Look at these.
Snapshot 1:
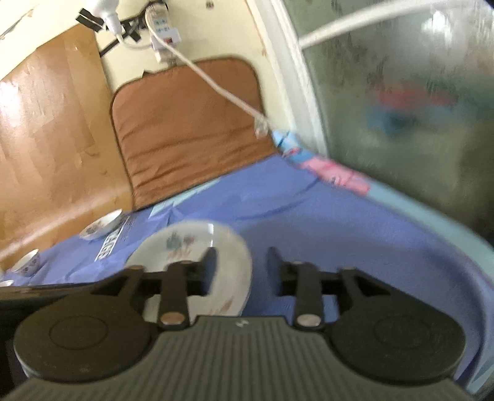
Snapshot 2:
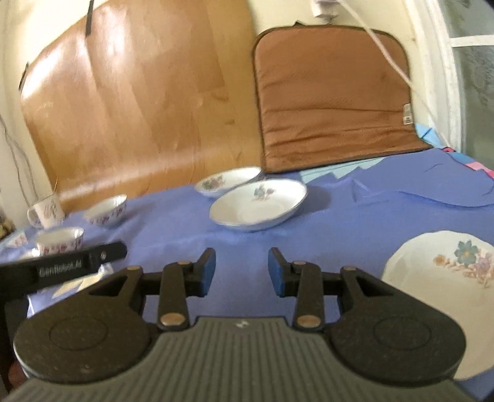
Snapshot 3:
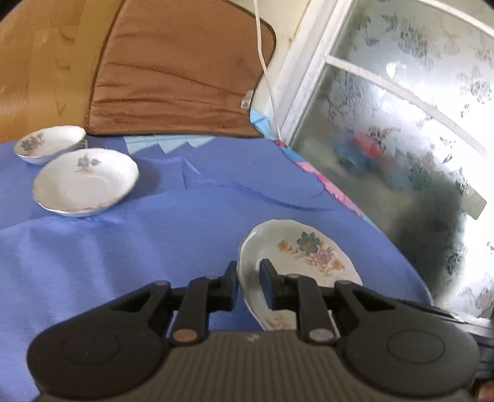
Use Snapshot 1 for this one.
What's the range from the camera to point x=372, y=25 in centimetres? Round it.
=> 25
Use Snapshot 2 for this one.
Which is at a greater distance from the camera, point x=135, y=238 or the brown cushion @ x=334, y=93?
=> brown cushion @ x=334, y=93
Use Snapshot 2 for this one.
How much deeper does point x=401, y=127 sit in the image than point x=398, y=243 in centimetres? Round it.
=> 26
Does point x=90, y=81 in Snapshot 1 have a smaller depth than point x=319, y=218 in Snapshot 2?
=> No.
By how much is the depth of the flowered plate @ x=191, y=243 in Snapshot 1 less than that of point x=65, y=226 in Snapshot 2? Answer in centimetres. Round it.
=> 25
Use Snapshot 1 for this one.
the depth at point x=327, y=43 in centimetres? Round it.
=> 38
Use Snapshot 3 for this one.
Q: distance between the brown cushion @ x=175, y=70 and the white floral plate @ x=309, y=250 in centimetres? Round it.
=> 41
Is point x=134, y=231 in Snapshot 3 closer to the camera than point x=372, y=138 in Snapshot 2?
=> Yes.
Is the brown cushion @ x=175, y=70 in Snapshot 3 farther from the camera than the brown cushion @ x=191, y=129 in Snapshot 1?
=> No.
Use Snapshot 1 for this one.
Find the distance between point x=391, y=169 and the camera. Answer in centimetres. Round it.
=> 39
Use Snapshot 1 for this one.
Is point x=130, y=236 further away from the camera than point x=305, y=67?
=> No.
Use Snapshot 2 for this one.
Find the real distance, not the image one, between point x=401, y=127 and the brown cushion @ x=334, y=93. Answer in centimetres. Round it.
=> 19
